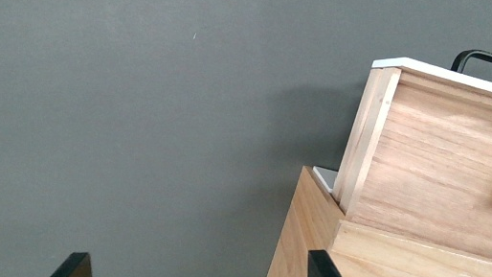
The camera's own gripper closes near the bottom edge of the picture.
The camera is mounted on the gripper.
Looking through the gripper camera, what's the vertical distance between the gripper's aim line and the black bar handle?
[1] up 12.9 centimeters [2] down 12.9 centimeters
[1] up 12.9 centimeters
right shift needed to reach the black bar handle?
[1] No [2] Yes
[2] Yes
From the tips of the fingers, how far forward along the approach axis is the black bar handle?
[1] 50.2 centimeters [2] 12.5 centimeters [3] 25.1 centimeters
[3] 25.1 centimeters
